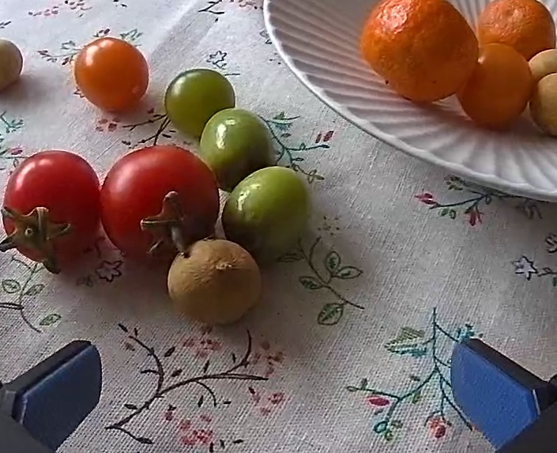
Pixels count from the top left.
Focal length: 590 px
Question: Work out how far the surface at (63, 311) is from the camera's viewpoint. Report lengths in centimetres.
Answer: It's 18.1 cm away.

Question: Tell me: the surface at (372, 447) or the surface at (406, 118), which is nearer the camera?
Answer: The closer one is the surface at (372, 447).

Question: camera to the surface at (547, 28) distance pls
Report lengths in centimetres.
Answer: Its depth is about 23.1 cm.

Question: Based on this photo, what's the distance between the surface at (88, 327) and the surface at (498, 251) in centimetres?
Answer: Estimated: 13.9 cm.

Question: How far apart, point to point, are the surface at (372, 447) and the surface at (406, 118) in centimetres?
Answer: Close to 10.9 cm.

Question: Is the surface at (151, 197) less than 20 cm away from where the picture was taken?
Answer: Yep

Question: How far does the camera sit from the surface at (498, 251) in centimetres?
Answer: About 19.5 cm.

